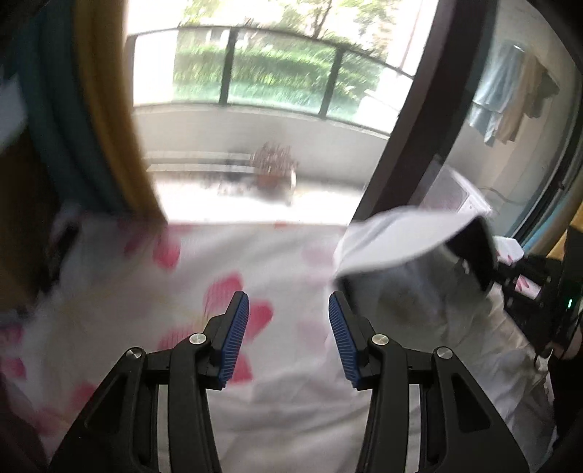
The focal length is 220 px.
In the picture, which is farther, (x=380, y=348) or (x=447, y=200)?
(x=447, y=200)

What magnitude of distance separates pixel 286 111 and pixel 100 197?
5.179 ft

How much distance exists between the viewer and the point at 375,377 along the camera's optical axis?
6.3 cm

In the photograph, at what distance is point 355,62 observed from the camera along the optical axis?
4.043 feet

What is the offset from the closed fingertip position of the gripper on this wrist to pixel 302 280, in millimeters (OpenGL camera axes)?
(15, -8, -94)

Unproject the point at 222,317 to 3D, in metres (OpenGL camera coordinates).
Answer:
(-0.030, -0.036, -0.094)

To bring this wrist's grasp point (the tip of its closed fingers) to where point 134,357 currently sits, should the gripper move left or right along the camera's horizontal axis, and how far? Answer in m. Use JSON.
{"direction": "left", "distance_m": 0.058}

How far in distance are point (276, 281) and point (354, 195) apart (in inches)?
67.98

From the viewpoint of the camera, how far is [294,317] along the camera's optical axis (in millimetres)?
195

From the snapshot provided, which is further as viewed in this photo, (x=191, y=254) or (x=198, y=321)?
(x=191, y=254)

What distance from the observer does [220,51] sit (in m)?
1.074

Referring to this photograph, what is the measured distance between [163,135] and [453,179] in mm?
2474

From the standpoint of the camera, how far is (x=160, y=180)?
139.5cm

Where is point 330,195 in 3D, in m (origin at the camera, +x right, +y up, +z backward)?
(0.329, 0.338, -1.720)

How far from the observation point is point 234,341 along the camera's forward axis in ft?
0.287

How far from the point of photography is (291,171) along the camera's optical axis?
4.856 feet

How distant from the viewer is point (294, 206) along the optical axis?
4.972 feet

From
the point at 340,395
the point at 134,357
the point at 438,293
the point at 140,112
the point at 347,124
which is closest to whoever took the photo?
the point at 134,357

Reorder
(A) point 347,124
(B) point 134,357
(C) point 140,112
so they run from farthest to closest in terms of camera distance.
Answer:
(A) point 347,124, (C) point 140,112, (B) point 134,357

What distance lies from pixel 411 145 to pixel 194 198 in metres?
1.344

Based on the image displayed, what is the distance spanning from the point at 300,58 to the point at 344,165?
94.9 cm

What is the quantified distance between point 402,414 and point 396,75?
207.3 cm

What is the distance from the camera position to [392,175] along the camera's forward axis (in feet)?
0.935

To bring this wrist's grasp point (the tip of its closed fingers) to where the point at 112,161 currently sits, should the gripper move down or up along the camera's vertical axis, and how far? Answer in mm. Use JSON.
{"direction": "up", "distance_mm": 100}

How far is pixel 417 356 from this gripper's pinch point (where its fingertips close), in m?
0.081

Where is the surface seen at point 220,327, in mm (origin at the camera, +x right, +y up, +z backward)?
(-28, -38, -86)

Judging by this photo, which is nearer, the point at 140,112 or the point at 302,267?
the point at 302,267
